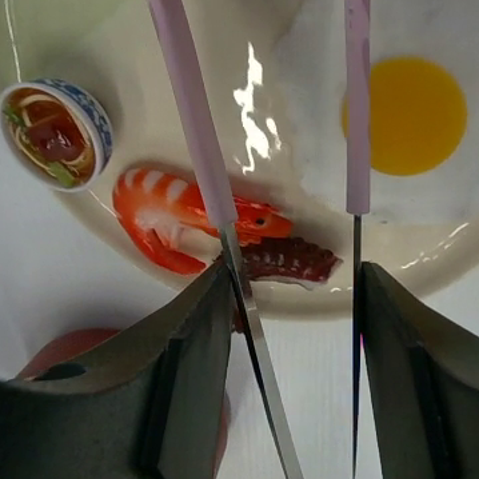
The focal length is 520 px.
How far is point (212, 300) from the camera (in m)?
0.117
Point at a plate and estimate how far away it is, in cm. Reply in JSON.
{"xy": [60, 11], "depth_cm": 18.4}
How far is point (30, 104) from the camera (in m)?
0.182
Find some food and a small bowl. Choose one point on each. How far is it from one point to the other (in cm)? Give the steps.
Food: at (46, 131), depth: about 17.9 cm
Small bowl: at (78, 102), depth: about 17.6 cm
Offset across the image: about 1.6 cm
Depth offset = 17.9 - 17.6 = 0.3 cm
Distance = sqrt(offset across the image^2 + depth offset^2) = sqrt(1.6^2 + 0.3^2) = 1.6 cm
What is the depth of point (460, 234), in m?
0.192
